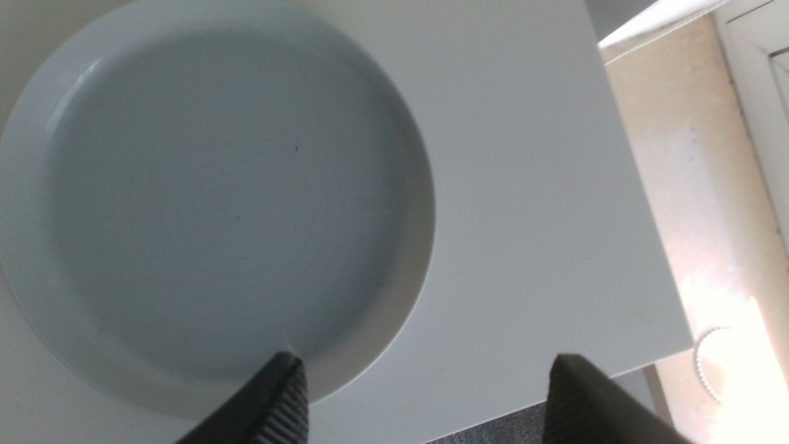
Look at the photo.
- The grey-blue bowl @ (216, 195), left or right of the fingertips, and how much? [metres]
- left: 0.089 metres
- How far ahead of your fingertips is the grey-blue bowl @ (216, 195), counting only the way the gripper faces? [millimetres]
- 163 millimetres
